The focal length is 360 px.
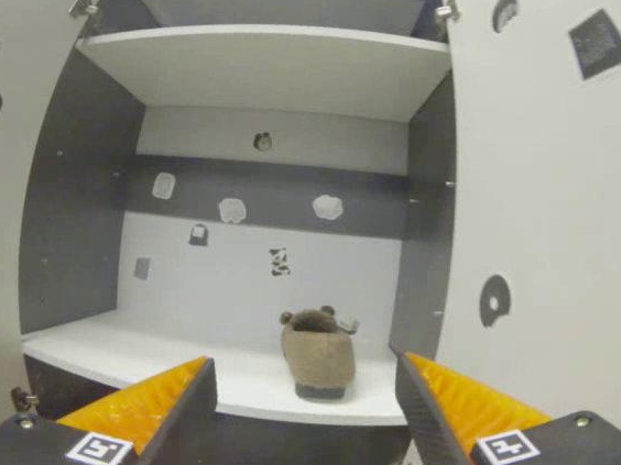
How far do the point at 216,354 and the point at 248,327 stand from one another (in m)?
0.127

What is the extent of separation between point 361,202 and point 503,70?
382 millimetres

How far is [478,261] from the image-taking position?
9.95 inches

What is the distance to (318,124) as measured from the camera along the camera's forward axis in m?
0.588

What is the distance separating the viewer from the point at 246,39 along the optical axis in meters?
0.354

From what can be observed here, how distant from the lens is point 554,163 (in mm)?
163

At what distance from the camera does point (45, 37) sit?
258 mm

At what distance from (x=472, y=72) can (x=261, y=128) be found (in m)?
0.401

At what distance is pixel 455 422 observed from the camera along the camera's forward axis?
0.286 feet

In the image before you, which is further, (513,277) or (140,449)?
(513,277)

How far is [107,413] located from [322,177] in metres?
0.534

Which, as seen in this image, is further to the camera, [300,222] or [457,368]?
[300,222]

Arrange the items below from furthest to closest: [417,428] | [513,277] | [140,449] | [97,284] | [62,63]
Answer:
[97,284], [62,63], [513,277], [417,428], [140,449]

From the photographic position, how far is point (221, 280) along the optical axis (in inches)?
22.99

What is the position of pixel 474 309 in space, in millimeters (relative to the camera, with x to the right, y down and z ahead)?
(126, 69, 246)

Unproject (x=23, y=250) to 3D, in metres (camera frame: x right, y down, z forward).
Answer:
(-0.345, 0.029, 0.320)

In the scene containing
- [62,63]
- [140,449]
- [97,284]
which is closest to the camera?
[140,449]

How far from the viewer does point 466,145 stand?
0.942ft

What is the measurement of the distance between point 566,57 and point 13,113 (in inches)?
19.04

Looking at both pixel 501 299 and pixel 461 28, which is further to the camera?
pixel 461 28

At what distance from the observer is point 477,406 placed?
0.309 ft

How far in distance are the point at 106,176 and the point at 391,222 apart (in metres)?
0.484

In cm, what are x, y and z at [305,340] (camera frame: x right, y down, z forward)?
(-0.5, 12.5, 34.3)
